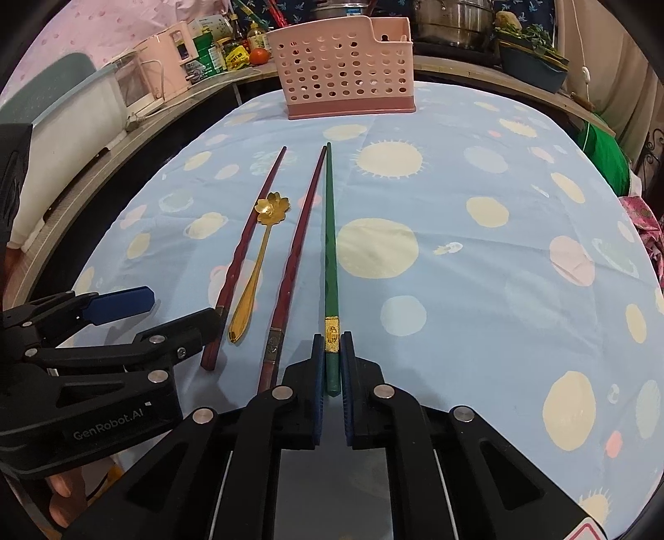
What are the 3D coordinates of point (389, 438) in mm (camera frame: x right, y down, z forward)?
(16, 45, 62)

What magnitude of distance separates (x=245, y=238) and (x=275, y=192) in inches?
2.23

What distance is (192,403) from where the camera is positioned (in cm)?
11.8

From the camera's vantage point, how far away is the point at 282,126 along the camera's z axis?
305mm

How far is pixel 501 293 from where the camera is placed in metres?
0.127

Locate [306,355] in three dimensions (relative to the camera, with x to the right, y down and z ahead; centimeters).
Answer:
(-1.4, 3.9, 12.7)

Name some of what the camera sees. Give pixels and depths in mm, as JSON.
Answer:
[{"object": "pink basket", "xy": [345, 71], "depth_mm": 249}]

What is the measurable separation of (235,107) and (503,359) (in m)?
0.805

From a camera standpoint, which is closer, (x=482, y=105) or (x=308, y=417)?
(x=308, y=417)

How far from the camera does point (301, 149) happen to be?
0.251 metres

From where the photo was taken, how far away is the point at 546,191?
0.168 metres

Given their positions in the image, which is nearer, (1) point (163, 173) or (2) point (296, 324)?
(2) point (296, 324)

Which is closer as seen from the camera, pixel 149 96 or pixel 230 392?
pixel 230 392

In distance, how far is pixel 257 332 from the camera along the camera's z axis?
0.138 metres

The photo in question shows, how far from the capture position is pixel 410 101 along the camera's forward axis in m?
0.276

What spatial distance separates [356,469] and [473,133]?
33.1cm

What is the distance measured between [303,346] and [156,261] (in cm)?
16.2

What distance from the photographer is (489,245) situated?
0.147 meters
